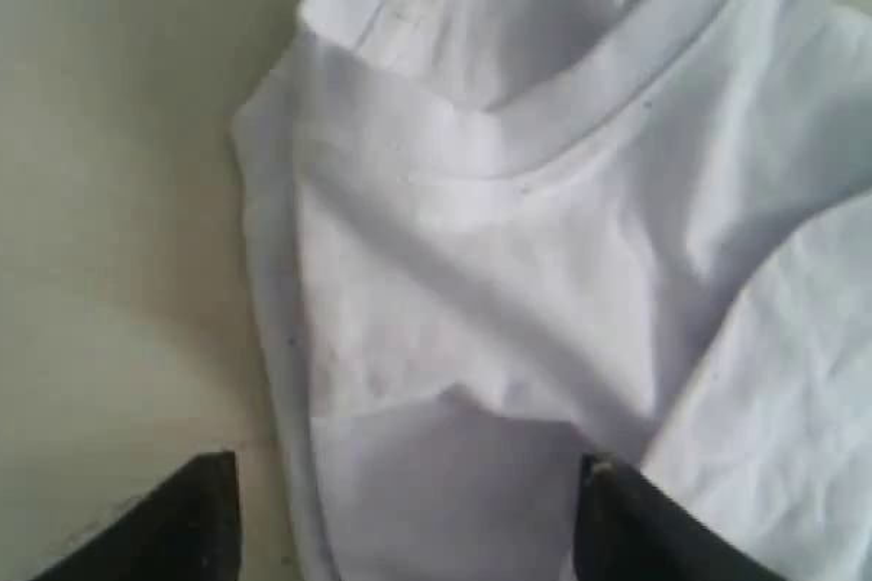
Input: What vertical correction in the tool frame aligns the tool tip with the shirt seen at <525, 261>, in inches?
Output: Up by 1.0 in
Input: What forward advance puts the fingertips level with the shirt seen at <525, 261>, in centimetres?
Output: 5.6 cm
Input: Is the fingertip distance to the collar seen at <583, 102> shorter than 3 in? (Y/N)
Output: N
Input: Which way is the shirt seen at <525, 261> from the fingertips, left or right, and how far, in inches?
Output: Right by 1.0 in
